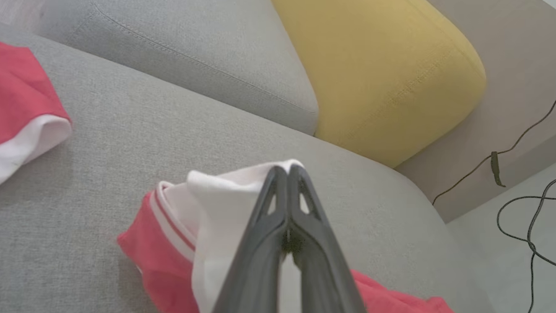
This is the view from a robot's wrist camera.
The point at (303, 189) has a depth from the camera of 9.6 cm.
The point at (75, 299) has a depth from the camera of 18.3 cm.
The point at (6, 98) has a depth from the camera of 18.3 cm.
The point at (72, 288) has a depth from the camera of 18.5 cm.
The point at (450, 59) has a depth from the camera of 65.7 cm.
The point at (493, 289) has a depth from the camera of 92.6 cm.
